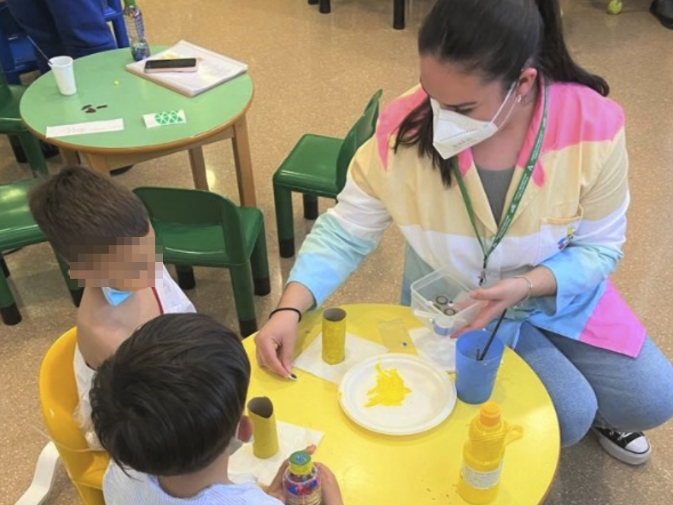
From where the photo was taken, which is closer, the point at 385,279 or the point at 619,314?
the point at 619,314

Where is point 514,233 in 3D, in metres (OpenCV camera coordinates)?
(0.35, -0.04, 1.42)

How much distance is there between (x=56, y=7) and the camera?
277cm

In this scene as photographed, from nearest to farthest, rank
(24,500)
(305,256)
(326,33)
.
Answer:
(305,256) < (24,500) < (326,33)

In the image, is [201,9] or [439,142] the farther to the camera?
[201,9]

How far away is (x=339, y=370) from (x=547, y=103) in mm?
655

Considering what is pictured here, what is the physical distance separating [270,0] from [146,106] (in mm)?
2739

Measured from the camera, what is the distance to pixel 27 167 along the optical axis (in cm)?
319

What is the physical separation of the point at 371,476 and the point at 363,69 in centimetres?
307

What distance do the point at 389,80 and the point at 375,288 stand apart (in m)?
1.66

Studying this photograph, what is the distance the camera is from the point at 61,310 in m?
2.46

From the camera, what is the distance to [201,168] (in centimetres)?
273

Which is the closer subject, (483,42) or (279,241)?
(483,42)

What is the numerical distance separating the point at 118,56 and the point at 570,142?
1850 mm

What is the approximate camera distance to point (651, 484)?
185 centimetres

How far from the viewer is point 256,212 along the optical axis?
2285 millimetres

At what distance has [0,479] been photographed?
1895 mm

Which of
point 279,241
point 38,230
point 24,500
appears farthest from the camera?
point 279,241

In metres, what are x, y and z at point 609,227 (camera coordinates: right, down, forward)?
(0.56, -0.05, 1.46)

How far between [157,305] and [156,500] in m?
0.53

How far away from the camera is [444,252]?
1474mm

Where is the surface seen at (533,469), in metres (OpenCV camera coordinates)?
(0.32, 0.35, 1.14)

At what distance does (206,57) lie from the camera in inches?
102
